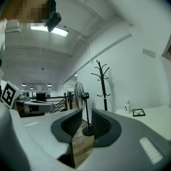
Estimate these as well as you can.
Between the pen holder at <127, 106> and the spot at pixel <103, 67>, which is nearer the lens?
The pen holder at <127, 106> is in front.

Camera-to-spot at pixel <53, 41> range?
Approximately 164.2 centimeters.

Which is closest to the camera between the spot at pixel <107, 46> and the spot at pixel <56, 78>?
The closer one is the spot at pixel <107, 46>.

Judge whether the spot at pixel <107, 94> lies more than 70 centimeters away from the camera.
Yes

Tell me how far into the scene the spot at pixel <126, 46> sits, measured from the camera.
Approximately 69.6 centimeters.

What's the camera's distance to the spot at pixel <97, 54>?
128.4 centimeters from the camera.

Kindly provide the distance between the pen holder at <127, 106> and the spot at pixel <126, 46>.
Somewhere around 113.7 centimeters.

